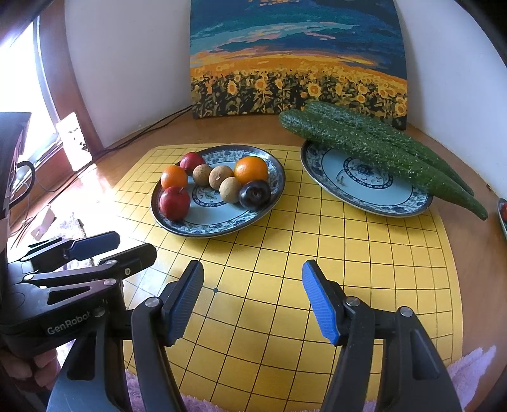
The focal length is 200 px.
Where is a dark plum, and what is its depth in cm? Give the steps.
Pixel: (256, 193)
Edge pixels: (239, 196), (270, 194)
Apparent size = √((270 - 239)² + (196 - 194)²) = 31 px
Real size ≈ 2.7 cm
Distance = focal length · real size / apparent size = 200 · 2.7 / 31 = 17.4 cm
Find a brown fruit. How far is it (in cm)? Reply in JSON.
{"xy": [221, 172], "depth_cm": 19.2}
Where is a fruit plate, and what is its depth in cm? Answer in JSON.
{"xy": [210, 218], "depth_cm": 18.4}
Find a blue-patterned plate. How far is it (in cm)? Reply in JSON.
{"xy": [367, 188], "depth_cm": 18.8}
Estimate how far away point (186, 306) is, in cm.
8.4
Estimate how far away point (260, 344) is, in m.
0.109
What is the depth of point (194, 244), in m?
0.171
